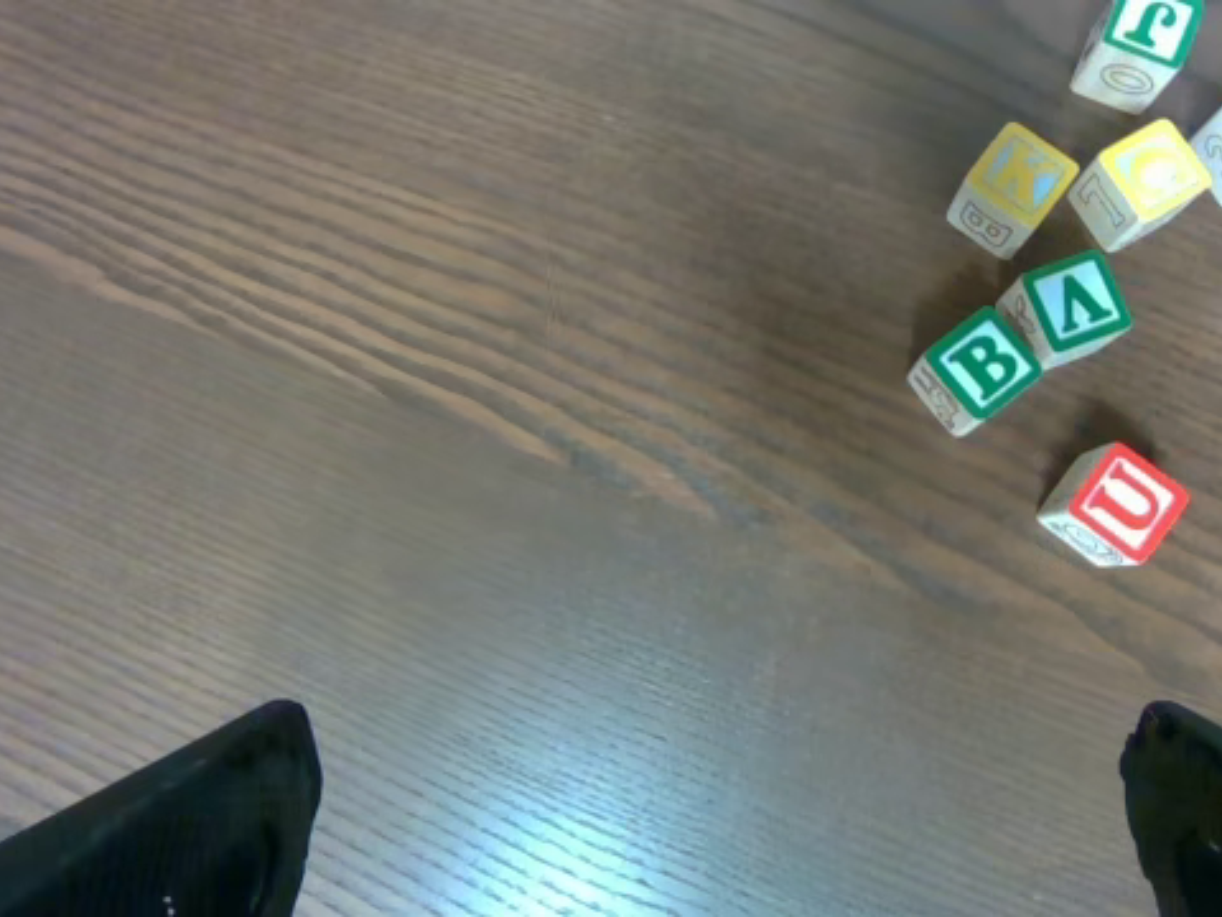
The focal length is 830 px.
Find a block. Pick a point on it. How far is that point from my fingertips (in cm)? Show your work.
Where the fingertips would meet: at (705, 752), depth ≈ 9.5 cm
Block: at (1111, 510), depth ≈ 26.9 cm
Forward = object depth − fingertip depth = 26.9 − 9.5 = 17.4 cm
Right of the fingertips ≈ 13.1 cm
Down from the fingertips ≈ -1.7 cm
Distance = √(forward² + right² + down²) = √(17.4² + 13.1² + (-1.7)²) = 21.8 cm
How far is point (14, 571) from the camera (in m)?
0.310
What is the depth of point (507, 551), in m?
0.305
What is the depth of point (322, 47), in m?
0.340
